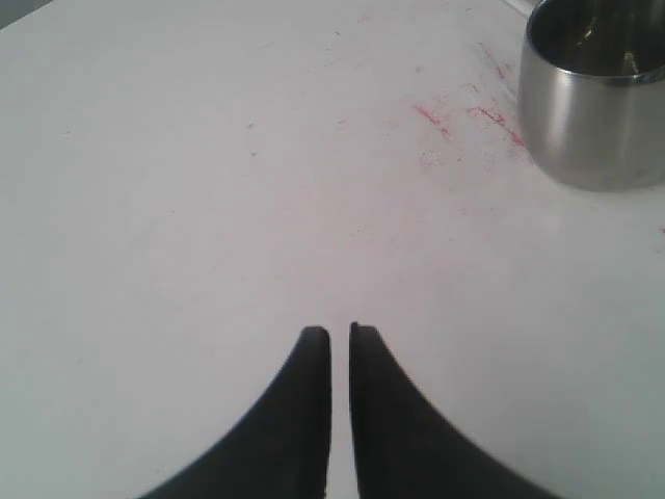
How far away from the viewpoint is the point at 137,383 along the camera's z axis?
350 mm

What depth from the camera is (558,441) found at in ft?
0.86

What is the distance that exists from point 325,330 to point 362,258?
27.1cm

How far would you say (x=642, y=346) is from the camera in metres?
0.29

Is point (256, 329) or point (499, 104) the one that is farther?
point (499, 104)

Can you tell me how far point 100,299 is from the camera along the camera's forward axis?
40.8cm

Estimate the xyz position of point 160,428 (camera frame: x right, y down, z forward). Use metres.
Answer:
(-0.106, 0.126, 0.323)

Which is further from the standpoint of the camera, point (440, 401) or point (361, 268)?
point (361, 268)

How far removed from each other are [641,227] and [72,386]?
15.74 inches

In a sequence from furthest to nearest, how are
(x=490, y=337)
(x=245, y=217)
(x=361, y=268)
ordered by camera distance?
(x=245, y=217) → (x=361, y=268) → (x=490, y=337)

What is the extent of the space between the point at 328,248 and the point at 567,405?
18.7cm

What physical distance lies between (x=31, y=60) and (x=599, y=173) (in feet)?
2.25

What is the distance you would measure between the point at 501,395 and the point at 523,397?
11mm

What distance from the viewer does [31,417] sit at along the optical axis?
0.35m

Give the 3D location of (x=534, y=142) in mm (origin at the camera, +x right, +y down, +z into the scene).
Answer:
(144, -59, 363)

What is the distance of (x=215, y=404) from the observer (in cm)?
32.5

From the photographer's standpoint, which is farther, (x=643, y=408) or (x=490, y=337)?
(x=490, y=337)

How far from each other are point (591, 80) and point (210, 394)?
0.30 metres

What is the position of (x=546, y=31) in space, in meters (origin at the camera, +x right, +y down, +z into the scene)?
(0.148, -0.134, 0.355)

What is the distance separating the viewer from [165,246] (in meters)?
0.43

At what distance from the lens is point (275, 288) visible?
375 mm

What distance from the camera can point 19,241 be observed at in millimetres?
472

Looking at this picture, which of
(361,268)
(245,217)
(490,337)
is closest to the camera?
(490,337)
